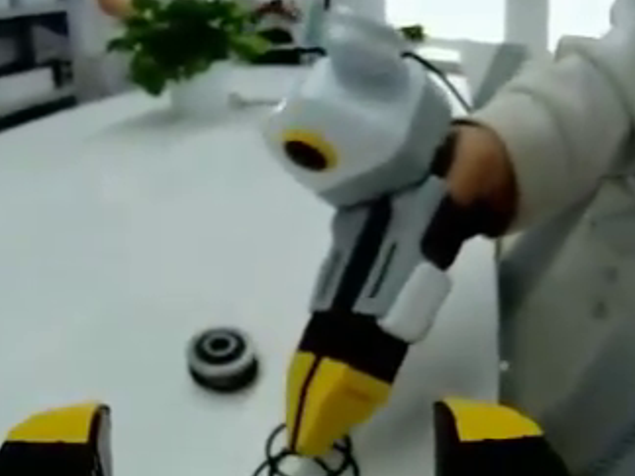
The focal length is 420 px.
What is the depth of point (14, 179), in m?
0.611
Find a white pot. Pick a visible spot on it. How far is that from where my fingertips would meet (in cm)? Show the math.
Where the fingertips would meet: at (277, 408), depth ≈ 11.6 cm
White pot: at (200, 96), depth ≈ 89.1 cm
Forward = object depth − fingertip depth = 89.1 − 11.6 = 77.5 cm
Right of the fingertips ≈ -14.7 cm
Down from the fingertips ≈ -31.8 cm
Distance = √(forward² + right² + down²) = √(77.5² + (-14.7)² + (-31.8)²) = 85.1 cm
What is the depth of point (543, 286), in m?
0.274
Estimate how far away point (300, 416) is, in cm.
17.2
